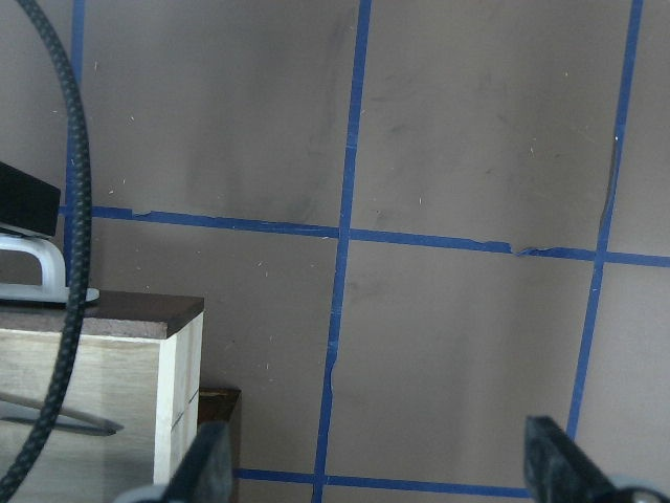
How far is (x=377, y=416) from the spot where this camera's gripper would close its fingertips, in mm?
318

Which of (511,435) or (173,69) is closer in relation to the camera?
(173,69)

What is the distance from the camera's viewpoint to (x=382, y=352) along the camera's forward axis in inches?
17.88

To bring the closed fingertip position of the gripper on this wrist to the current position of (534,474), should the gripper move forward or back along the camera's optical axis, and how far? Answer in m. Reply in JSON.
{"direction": "back", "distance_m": 0.023}

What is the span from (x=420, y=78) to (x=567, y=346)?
11.13 inches

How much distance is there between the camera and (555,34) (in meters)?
0.42

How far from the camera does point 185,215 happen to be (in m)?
0.43

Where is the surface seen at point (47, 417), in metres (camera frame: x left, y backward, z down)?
(0.127, -0.213, 0.072)

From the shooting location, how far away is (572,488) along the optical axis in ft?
0.38

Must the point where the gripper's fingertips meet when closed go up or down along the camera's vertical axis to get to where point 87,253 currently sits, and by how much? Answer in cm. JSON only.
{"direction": "up", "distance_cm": 5.8}

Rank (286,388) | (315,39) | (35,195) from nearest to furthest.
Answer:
(35,195), (315,39), (286,388)

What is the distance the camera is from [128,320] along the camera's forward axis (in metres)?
0.26

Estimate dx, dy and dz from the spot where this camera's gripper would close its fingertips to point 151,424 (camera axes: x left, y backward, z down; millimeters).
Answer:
(127, -142, 49)

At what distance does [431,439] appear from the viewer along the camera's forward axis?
0.47m

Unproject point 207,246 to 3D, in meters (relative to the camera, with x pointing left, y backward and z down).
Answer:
(0.116, -0.438, -0.006)

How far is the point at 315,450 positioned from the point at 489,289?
224mm

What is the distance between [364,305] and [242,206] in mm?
142

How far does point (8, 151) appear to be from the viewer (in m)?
0.42

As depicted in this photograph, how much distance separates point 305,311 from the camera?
448mm

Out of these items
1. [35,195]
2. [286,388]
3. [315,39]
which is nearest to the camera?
[35,195]

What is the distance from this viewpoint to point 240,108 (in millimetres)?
423

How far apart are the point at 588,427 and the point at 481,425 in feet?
0.35

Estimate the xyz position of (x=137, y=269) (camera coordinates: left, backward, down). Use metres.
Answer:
(0.180, -0.439, 0.015)

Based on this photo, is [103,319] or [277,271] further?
[277,271]

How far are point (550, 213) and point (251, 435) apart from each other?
1.133ft

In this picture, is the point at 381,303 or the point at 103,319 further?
the point at 381,303

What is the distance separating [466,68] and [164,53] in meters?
0.26
